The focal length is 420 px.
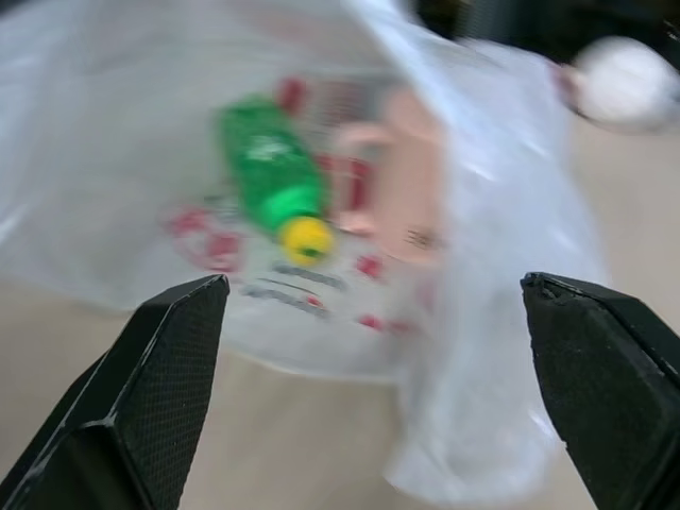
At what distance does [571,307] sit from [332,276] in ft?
0.647

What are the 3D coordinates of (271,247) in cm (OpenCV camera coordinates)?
(-4.3, -0.4, 28.8)

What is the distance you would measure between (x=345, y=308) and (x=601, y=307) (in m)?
0.185

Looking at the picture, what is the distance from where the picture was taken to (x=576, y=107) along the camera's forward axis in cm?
47.4

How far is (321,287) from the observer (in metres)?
0.265

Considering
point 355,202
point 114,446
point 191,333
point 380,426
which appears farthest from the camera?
point 355,202

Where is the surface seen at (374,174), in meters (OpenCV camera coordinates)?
(0.025, -0.048, 0.256)

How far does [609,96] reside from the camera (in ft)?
1.448

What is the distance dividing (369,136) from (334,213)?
0.056 metres

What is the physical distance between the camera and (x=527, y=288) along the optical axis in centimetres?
10.0

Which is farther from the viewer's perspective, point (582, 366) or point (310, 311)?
point (310, 311)

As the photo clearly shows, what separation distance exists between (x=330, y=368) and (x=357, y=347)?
20mm

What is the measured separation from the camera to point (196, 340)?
0.082 metres

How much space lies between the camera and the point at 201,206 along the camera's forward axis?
310 mm

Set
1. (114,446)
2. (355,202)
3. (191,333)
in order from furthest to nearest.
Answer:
(355,202) > (191,333) > (114,446)

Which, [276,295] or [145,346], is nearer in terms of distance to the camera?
[145,346]

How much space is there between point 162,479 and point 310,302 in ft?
0.627

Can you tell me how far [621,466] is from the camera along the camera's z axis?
0.214 feet

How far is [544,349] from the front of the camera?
0.297 ft

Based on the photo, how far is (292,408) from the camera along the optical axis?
204 mm

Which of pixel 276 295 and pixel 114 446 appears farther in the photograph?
pixel 276 295

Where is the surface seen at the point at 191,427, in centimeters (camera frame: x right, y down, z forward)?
(-2.6, 3.2, 7.7)
